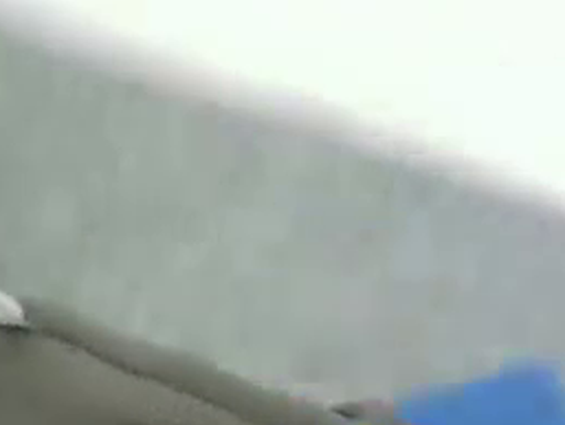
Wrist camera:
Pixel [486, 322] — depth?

I'd say 17.5 in.

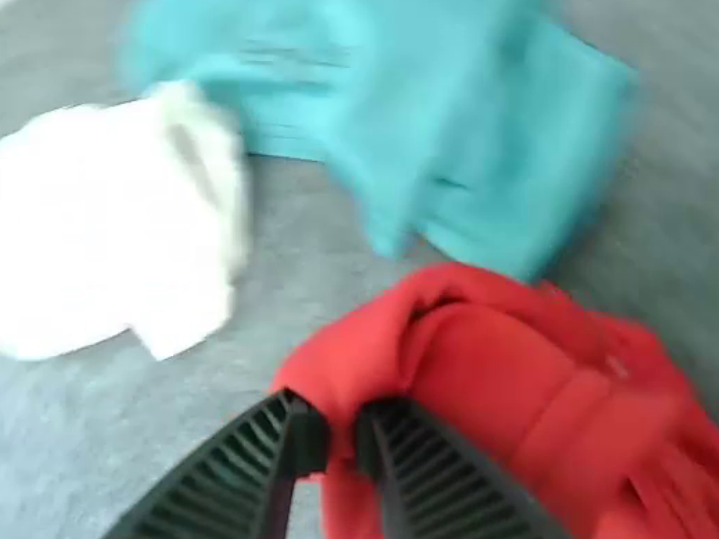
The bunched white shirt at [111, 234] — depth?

I'd say 12.5 in.

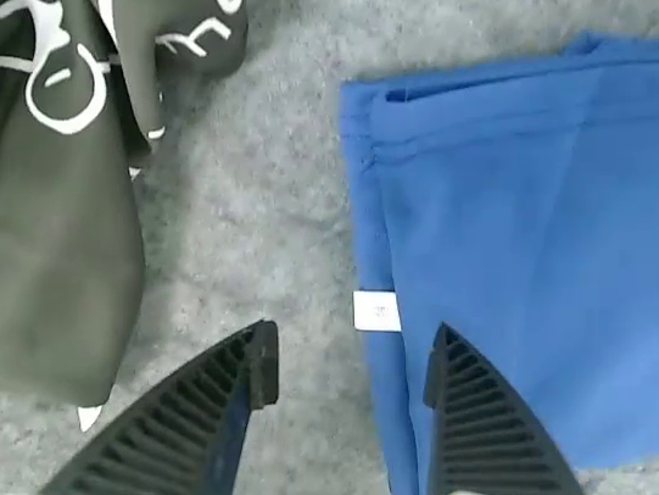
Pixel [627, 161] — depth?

I'd say 7.7 in.

